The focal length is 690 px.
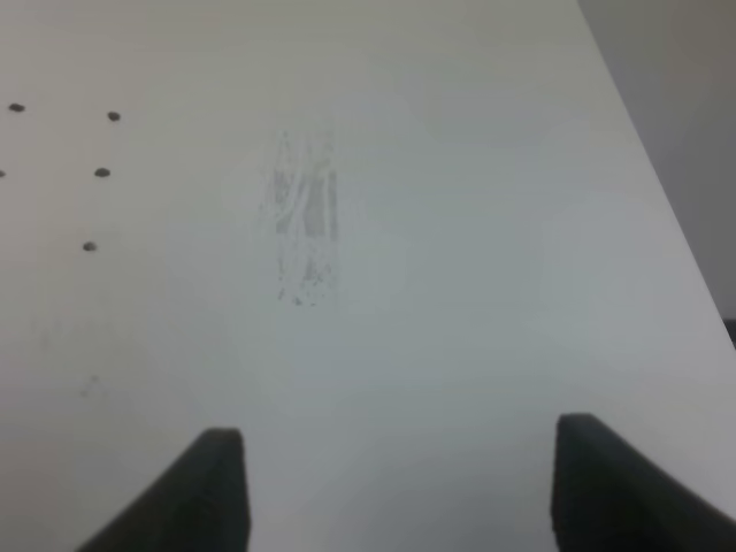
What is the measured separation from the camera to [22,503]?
0.348m

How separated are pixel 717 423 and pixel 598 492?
1.113ft

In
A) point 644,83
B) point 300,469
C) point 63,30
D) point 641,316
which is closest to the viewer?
point 300,469

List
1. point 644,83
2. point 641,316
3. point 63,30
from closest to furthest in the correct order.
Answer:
1. point 641,316
2. point 63,30
3. point 644,83

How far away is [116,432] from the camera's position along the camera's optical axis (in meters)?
0.374

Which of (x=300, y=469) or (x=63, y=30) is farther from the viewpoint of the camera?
(x=63, y=30)

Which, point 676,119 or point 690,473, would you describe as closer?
point 690,473

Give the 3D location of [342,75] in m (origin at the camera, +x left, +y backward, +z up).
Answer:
(0.020, -0.582, 0.172)

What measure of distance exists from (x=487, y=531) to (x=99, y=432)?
209 millimetres

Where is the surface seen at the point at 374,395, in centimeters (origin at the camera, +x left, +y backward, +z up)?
(-0.5, -39.6, -6.5)

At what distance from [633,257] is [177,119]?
34.8 centimetres

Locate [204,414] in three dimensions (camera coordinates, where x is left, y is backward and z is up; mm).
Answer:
(89, -383, -74)

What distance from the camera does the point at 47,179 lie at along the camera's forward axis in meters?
0.483

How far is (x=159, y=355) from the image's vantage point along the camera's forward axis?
405 millimetres

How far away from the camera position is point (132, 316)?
41.9 centimetres

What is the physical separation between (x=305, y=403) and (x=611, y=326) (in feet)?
0.644

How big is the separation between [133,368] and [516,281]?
0.243m

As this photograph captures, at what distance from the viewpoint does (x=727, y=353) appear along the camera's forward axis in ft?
1.401

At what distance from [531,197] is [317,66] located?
219 millimetres

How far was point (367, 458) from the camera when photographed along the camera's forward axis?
0.372 meters

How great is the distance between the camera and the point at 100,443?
1.213ft

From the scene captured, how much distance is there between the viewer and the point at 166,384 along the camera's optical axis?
39.3 cm

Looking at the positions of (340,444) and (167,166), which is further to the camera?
(167,166)
